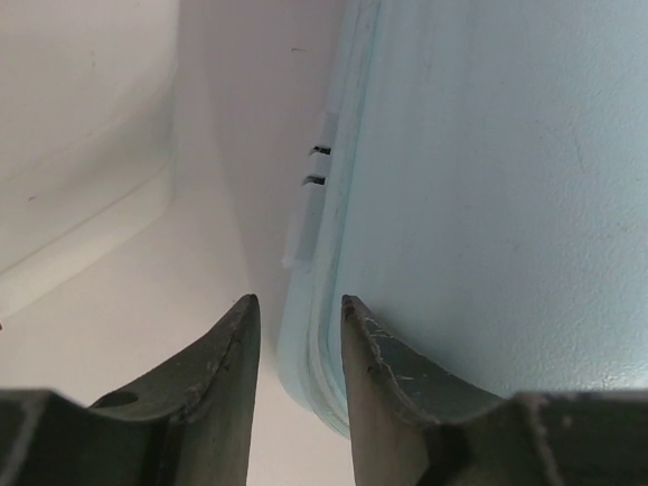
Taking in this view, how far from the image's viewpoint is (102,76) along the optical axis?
0.131 meters

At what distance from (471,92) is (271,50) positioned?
0.273 m

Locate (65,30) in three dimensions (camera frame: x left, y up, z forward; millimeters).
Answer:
(58, 48, 106)

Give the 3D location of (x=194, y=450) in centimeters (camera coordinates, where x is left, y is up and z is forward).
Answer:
(1.7, -2.8, 6.3)

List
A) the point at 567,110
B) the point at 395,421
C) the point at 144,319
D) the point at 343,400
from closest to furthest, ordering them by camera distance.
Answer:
the point at 395,421, the point at 567,110, the point at 343,400, the point at 144,319

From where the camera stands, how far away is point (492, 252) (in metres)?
0.106

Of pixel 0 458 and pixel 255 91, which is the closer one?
pixel 0 458

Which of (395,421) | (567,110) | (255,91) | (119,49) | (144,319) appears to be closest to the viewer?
(395,421)

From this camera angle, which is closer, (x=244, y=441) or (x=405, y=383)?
(x=405, y=383)

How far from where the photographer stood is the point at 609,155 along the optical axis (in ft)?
0.328

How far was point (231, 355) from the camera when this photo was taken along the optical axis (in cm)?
9.7

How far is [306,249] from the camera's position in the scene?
243 millimetres

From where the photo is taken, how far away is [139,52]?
13.5cm

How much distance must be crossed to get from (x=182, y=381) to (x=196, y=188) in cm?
25.2

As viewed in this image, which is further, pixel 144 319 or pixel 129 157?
pixel 144 319

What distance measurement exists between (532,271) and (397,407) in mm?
48

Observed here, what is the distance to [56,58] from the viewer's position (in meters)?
0.112

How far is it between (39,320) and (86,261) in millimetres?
44

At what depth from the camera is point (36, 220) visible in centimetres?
18.0

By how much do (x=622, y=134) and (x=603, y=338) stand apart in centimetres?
4.2

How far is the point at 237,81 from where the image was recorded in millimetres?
345

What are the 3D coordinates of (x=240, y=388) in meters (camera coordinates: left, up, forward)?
(0.018, -0.031, 0.103)

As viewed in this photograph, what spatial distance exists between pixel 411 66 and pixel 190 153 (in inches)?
8.49
